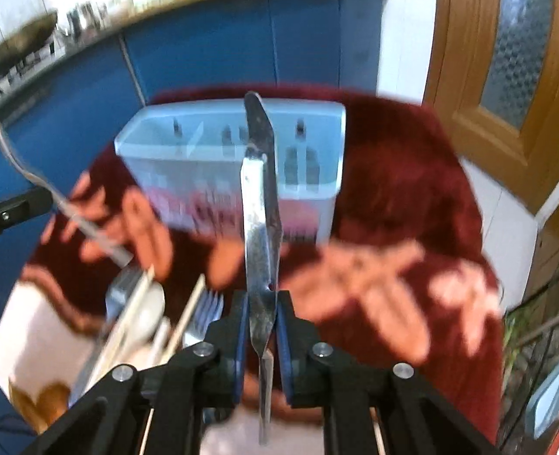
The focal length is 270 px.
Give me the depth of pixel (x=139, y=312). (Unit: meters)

0.215 meters

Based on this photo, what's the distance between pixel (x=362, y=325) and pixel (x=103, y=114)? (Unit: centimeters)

71.9 centimeters

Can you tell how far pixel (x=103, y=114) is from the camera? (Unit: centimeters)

53.2 centimeters

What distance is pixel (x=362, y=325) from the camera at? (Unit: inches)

8.1 inches

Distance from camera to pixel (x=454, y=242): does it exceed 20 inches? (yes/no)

No

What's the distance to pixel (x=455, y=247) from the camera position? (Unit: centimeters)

24.2 centimeters

